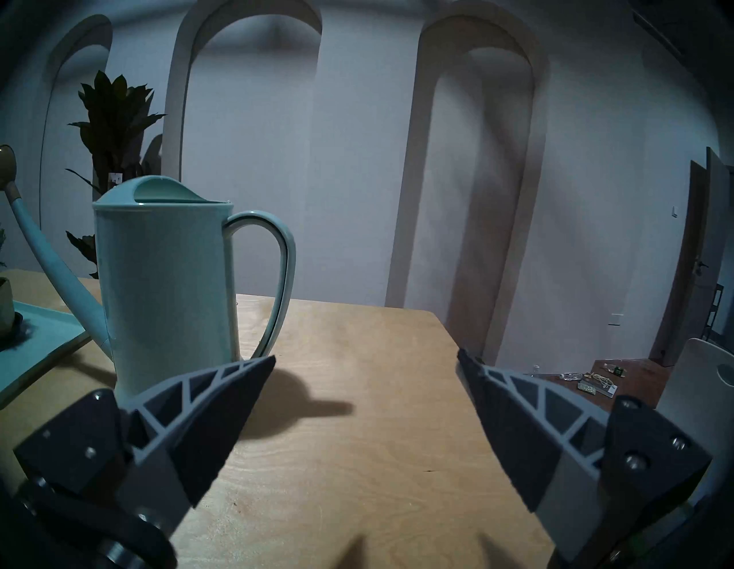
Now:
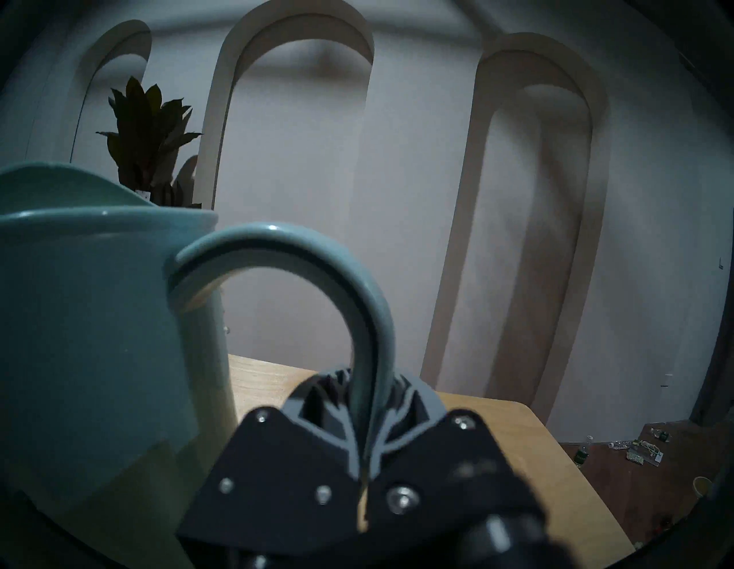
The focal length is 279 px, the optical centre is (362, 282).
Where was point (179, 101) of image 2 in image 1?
[143, 87]
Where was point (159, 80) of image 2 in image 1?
[123, 69]
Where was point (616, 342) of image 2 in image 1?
[558, 283]
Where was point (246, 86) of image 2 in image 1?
[202, 64]
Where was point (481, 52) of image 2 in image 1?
[423, 21]
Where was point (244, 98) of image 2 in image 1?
[202, 76]
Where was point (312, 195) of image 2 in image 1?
[273, 163]
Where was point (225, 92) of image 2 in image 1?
[184, 72]
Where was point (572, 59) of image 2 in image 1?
[515, 23]
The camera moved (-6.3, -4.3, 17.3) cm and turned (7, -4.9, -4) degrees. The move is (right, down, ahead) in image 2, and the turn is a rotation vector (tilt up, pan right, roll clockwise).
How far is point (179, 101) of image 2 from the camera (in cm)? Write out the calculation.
Same point in image 1: (143, 87)
Lens distortion: too large to triangulate
Estimated depth ~ 104.6 cm
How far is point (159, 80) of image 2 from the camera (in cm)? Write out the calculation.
Same point in image 1: (123, 69)
Lens distortion: too large to triangulate
Estimated depth ~ 124.8 cm
